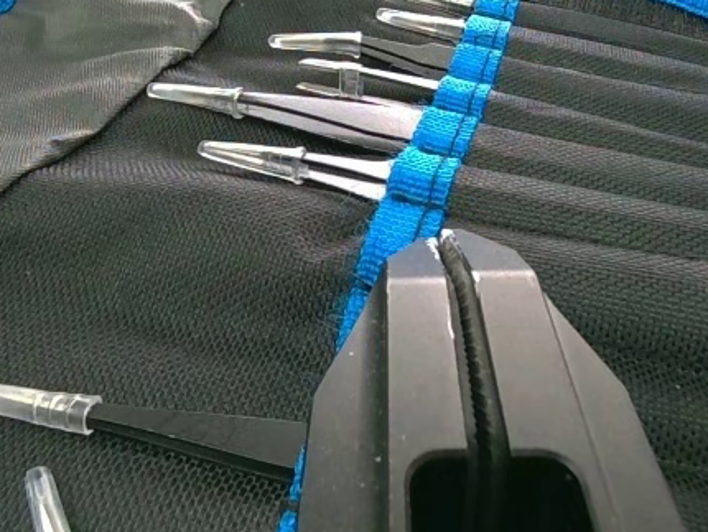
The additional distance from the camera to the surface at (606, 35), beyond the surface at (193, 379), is 0.085 m.
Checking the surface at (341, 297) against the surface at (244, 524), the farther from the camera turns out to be the surface at (341, 297).
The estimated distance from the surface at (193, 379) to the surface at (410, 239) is 0.040 m.
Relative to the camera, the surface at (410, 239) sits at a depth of 0.106 m.
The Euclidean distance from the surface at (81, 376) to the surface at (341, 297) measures 0.042 m.
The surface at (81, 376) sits 0.101 m from the camera.
